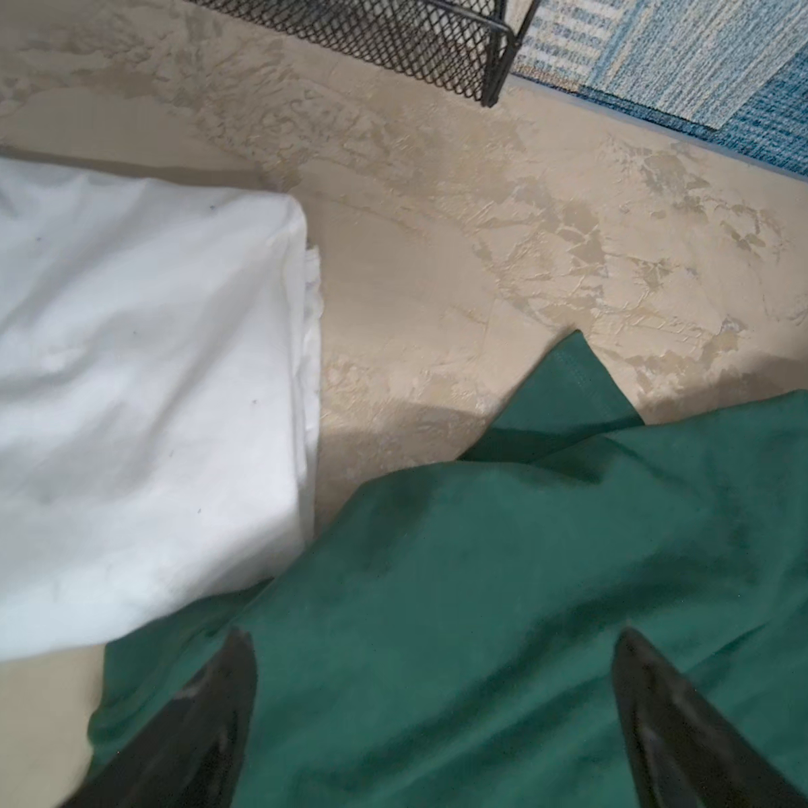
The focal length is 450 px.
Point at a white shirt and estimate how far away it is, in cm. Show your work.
Pixel: (44, 391)
Edges: (67, 167), (67, 648)
Size in the image = 648 - 167 = 481 px
True size ≈ 22.1 cm
Depth = focal length × true size / size in the image = 450 × 22.1 / 481 = 20.7 cm
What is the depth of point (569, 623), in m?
0.25
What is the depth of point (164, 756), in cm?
6.7
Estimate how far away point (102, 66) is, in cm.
27.5
